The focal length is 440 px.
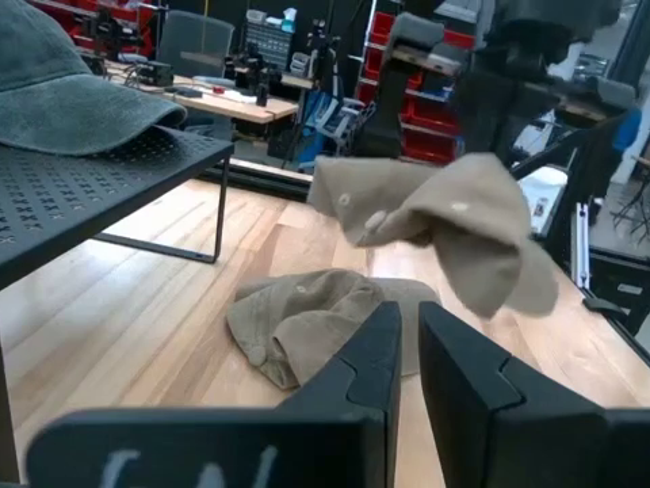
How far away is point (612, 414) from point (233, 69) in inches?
108.60

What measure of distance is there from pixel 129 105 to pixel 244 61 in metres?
2.220

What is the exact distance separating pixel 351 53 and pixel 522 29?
403.0 cm

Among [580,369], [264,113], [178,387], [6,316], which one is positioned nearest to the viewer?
[178,387]

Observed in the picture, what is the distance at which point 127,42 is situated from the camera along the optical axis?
270.0 cm

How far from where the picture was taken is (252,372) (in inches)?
13.82

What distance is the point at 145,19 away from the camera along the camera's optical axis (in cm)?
374.6

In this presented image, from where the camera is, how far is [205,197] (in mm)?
685

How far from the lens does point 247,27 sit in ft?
15.280

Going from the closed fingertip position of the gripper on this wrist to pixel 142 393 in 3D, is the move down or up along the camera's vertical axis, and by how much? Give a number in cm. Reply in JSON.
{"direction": "down", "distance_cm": 8.3}

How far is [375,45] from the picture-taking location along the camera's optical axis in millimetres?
4002

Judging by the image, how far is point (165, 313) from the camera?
1.320ft

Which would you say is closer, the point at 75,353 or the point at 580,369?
the point at 75,353

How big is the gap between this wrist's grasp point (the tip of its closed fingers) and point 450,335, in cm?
2.7

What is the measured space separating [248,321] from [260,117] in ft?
5.418

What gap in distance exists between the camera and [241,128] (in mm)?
2141

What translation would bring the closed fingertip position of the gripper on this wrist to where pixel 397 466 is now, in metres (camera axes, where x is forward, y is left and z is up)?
(0.180, -0.027, -0.129)

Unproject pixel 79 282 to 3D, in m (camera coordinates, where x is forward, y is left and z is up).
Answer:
(0.424, 0.223, -0.035)

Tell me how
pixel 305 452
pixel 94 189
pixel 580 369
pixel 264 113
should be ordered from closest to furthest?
1. pixel 305 452
2. pixel 94 189
3. pixel 580 369
4. pixel 264 113

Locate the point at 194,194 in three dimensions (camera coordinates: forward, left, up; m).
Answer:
(0.690, 0.195, 0.075)

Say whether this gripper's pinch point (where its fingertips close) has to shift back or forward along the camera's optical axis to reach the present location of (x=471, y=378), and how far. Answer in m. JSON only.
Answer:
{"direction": "back", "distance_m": 0.043}

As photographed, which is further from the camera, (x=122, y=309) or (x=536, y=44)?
(x=122, y=309)

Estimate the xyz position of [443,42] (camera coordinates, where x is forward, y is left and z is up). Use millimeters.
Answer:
(305, -85, 143)

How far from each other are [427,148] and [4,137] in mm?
4376

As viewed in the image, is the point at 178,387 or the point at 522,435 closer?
the point at 522,435

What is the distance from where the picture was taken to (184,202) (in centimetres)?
65.2

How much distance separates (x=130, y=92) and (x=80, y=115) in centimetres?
5.2
